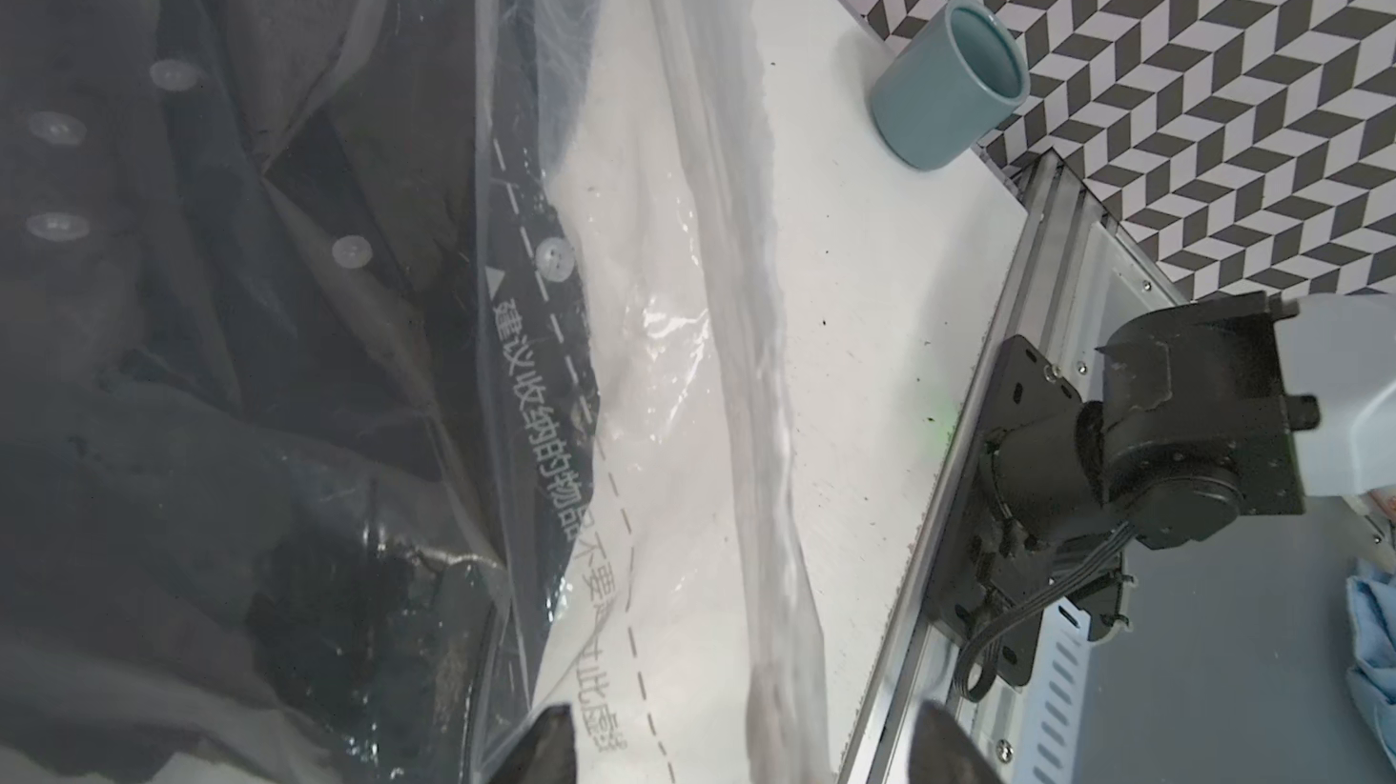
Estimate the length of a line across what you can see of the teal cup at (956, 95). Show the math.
Real span ≈ 7.3 cm
Edge pixels: (904, 48), (993, 128)
Span in pixels = √((993 - 904)² + (128 - 48)²) = 120 px
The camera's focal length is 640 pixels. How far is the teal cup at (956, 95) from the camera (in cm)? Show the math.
Depth = focal length × real span / span in pixels = 640 × 7.3 / 120 = 38.9 cm
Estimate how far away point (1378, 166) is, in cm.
46.2
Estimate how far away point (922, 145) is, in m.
0.427
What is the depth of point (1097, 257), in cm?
51.6
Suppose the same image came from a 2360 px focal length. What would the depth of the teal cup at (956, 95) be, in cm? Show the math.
Depth = focal length × real span / span in pixels = 2360 × 7.3 / 120 = 143.6 cm
